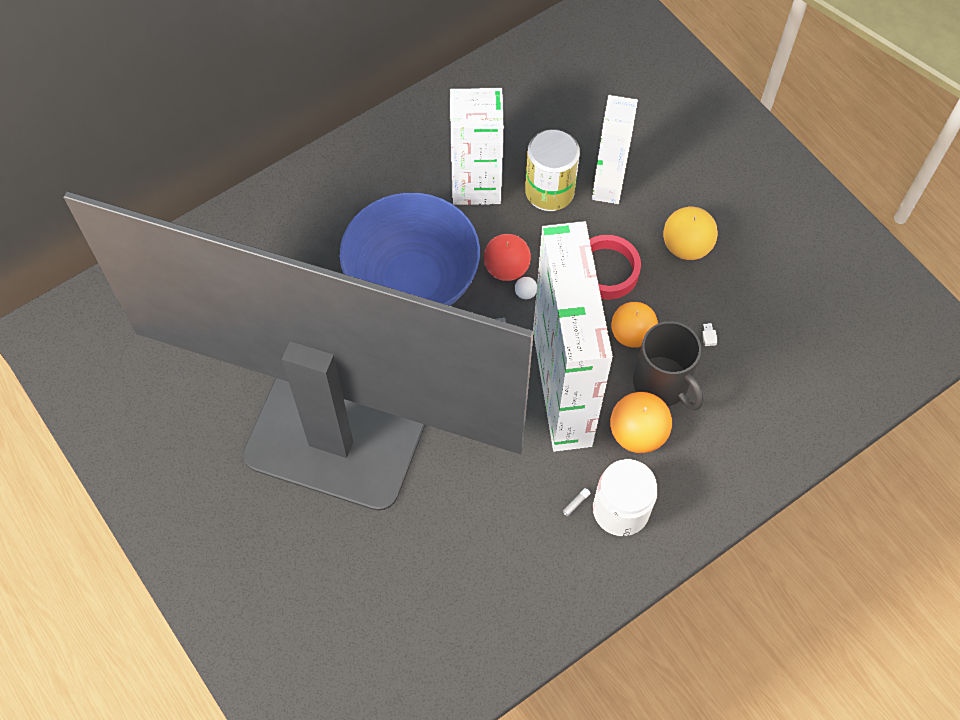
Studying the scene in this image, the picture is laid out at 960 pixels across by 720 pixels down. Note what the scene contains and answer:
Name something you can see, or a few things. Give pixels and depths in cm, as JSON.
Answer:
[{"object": "box", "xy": [614, 148], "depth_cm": 177.6}, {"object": "USB stick", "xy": [709, 335], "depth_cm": 179.3}]

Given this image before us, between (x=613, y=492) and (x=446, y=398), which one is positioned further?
(x=613, y=492)

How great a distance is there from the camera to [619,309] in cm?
176.7

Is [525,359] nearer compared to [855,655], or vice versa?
[525,359]

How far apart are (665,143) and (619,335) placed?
0.363 m

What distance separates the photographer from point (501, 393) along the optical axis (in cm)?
142.0

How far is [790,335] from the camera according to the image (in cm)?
180.4

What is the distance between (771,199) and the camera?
6.243 ft

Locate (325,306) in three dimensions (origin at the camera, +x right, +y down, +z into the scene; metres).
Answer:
(-0.167, -0.058, 1.370)

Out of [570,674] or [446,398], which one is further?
[570,674]

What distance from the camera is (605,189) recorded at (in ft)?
6.134

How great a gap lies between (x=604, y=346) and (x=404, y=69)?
0.757m

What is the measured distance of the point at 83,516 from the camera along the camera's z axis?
2483mm

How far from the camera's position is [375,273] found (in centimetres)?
183.6

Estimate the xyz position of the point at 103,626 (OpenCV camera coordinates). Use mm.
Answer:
(-709, 502, 2389)

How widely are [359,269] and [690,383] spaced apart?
0.499 meters

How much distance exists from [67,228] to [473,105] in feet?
2.004

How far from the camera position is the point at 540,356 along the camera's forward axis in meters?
1.746
